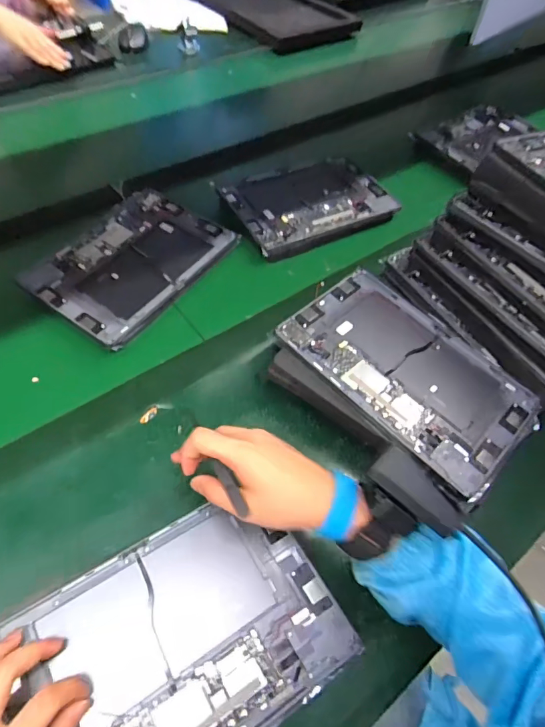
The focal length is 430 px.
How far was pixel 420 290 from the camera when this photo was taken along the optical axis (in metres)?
0.583

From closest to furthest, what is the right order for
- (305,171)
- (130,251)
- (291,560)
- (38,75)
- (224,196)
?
(291,560), (130,251), (224,196), (305,171), (38,75)

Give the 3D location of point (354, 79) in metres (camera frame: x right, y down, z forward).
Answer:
(0.229, -0.818, 1.310)

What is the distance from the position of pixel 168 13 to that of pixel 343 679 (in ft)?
4.522

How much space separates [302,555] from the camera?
1.266 feet

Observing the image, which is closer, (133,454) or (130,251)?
(133,454)

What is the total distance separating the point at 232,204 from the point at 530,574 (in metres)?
1.363

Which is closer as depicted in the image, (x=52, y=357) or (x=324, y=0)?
(x=52, y=357)

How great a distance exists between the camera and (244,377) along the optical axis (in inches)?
20.12

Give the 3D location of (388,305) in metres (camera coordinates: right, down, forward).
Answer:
(0.139, -0.070, 0.547)

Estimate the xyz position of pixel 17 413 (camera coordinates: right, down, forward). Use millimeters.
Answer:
(-292, 57, 468)

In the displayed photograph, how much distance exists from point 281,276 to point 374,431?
0.279m

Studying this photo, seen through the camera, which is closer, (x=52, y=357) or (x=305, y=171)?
(x=52, y=357)

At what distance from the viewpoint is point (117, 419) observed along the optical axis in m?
0.451

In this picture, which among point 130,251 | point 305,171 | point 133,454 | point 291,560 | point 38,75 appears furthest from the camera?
point 38,75

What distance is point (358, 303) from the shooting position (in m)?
0.534

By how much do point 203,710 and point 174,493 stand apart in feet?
0.590

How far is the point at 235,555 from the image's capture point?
38.7 cm

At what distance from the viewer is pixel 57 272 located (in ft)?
1.750

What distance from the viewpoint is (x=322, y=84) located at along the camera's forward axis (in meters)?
1.337

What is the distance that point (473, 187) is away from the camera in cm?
50.8

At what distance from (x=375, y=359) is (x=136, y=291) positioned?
0.992 ft

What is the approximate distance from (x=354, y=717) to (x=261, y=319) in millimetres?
414
